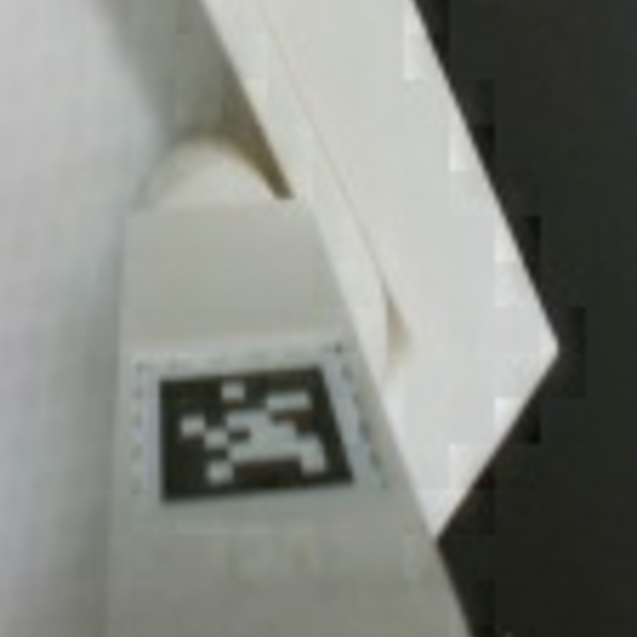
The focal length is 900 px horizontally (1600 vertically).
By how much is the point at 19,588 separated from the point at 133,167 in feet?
0.182

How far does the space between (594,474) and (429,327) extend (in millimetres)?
63

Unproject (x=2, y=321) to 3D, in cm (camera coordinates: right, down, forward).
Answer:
(-6.3, 0.0, 17.4)

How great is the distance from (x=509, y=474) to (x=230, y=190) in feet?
0.264

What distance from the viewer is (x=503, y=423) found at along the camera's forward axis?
173mm

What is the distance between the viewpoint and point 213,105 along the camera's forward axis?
0.583 feet

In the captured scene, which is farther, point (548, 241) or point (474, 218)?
point (548, 241)

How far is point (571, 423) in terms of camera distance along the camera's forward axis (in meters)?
0.207

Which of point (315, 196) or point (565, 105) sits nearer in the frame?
point (315, 196)

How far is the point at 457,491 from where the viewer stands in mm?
172

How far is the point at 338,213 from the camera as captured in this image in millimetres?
160

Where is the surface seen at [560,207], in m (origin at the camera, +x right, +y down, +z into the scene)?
(0.051, -0.013, 0.200)

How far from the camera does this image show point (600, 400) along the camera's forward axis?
8.19 inches

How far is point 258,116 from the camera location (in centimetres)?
15.6

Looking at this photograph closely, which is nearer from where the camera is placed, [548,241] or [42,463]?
[42,463]

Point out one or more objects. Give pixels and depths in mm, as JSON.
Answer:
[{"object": "leg", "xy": [372, 19], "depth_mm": 158}]

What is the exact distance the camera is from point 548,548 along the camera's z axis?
21.0 centimetres

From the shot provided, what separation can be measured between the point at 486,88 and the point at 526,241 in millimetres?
21
